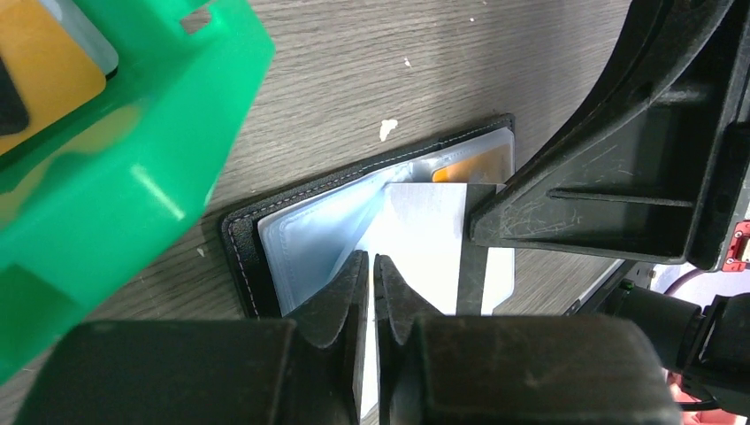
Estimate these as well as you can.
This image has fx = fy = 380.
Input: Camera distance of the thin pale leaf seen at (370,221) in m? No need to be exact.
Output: 0.15 meters or so.
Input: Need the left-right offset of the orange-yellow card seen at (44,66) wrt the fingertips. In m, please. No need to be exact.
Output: Approximately 0.06 meters to the left.
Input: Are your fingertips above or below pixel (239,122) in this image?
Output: The fingertips appear below pixel (239,122) in the image.
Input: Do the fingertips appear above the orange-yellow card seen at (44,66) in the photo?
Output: No.
